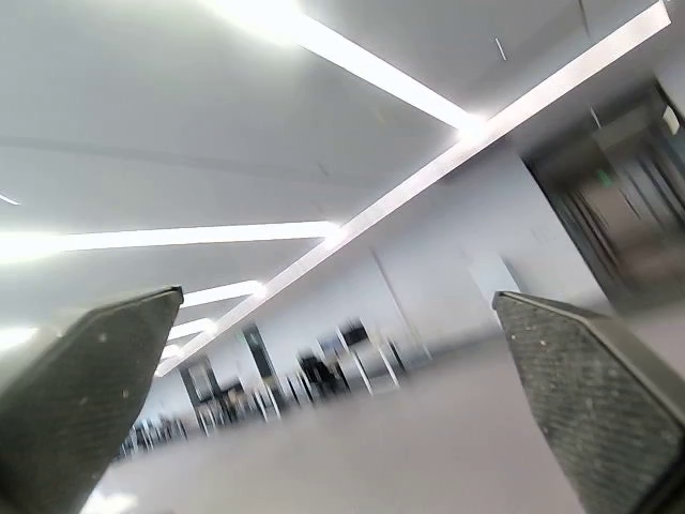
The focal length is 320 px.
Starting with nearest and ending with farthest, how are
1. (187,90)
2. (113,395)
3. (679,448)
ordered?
(679,448) → (113,395) → (187,90)

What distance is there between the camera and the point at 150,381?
0.086m

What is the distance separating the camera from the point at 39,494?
0.065 meters

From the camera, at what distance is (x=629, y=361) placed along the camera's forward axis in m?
0.062

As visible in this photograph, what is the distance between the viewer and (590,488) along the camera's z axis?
7.5 centimetres

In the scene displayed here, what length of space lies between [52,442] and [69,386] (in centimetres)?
1.2

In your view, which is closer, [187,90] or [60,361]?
[60,361]

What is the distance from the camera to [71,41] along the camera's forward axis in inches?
52.75

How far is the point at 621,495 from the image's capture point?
0.067 metres

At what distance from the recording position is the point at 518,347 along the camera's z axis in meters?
0.090

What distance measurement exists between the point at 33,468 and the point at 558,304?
0.120 meters

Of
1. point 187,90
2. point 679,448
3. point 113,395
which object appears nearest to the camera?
point 679,448

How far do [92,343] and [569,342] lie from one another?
0.106m

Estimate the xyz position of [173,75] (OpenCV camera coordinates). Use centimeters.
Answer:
(-86.6, -101.6, 166.9)

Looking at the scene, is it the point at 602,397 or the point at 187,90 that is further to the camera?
the point at 187,90

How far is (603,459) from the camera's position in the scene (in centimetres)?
7.1

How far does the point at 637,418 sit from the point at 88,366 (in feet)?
0.376

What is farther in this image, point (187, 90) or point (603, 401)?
point (187, 90)

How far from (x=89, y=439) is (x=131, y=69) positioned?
2038 mm

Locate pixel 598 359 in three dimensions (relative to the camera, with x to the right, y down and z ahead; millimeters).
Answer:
(53, 18, 67)

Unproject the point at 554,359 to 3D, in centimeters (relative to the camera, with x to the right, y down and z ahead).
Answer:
(5.0, 2.0, 7.7)

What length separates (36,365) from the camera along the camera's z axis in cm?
6.6
